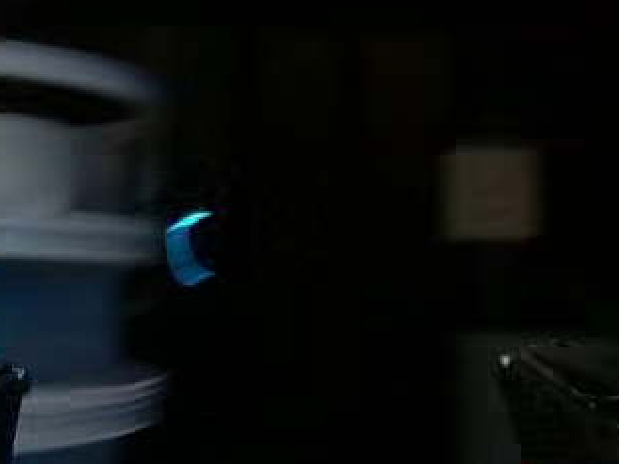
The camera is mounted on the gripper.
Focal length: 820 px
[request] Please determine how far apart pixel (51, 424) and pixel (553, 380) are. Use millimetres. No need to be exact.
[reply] 389
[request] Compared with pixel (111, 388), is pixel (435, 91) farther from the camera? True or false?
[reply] True.
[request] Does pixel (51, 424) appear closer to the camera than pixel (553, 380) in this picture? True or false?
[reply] False.
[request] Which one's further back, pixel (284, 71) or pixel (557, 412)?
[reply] pixel (284, 71)
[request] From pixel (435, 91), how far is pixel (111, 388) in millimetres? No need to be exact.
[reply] 449
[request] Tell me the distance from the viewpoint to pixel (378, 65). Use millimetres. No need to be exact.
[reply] 779
